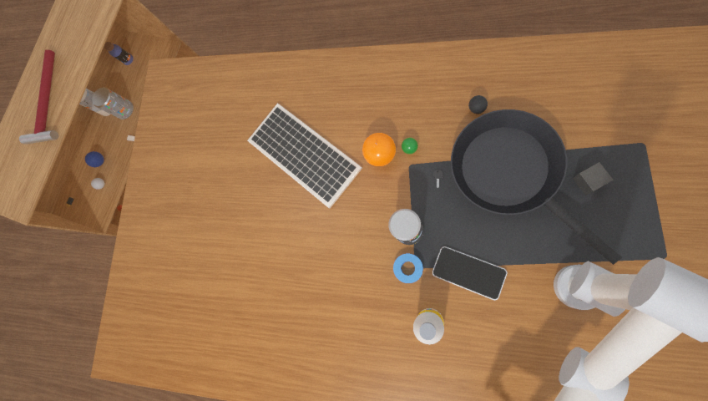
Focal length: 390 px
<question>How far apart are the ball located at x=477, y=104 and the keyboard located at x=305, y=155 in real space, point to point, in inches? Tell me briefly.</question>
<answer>The distance is about 17.2 inches.</answer>
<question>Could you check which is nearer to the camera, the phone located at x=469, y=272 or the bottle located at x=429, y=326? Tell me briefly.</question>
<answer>Looks like the bottle.</answer>
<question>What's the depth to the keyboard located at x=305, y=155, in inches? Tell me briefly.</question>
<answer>38.9 inches, roughly.</answer>
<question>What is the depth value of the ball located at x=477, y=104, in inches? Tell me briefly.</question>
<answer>Roughly 34.9 inches.</answer>
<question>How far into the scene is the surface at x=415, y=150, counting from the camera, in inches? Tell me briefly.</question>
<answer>Close to 36.1 inches.</answer>
